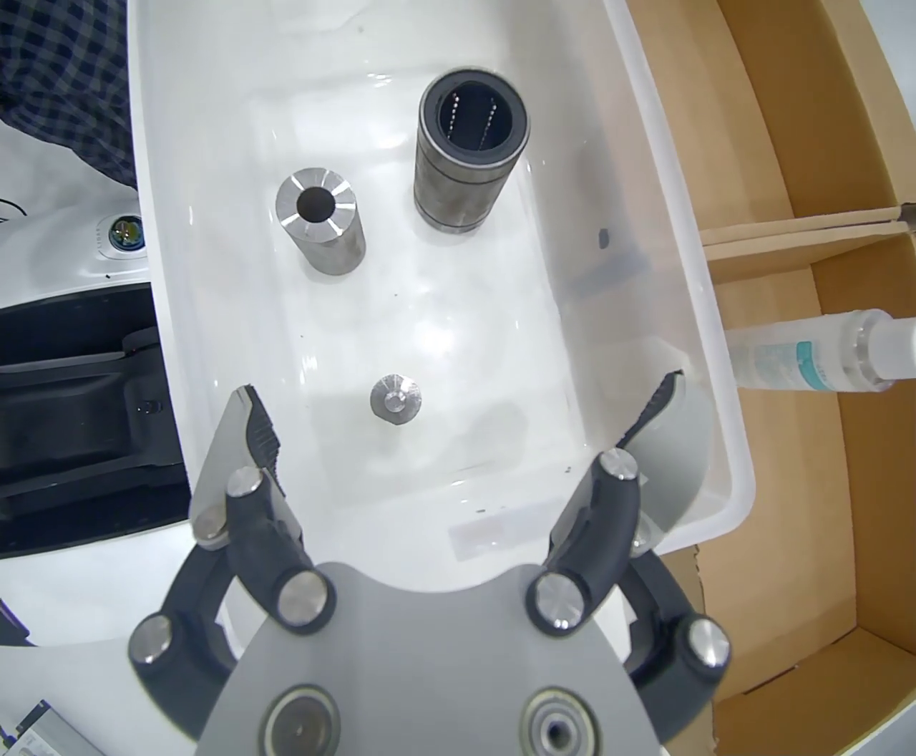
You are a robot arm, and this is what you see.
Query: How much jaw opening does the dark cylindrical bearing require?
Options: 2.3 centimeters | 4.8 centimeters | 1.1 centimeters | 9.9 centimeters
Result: 4.8 centimeters
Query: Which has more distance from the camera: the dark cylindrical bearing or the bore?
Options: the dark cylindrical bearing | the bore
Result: the bore
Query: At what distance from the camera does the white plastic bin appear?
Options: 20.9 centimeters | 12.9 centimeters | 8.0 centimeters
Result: 12.9 centimeters
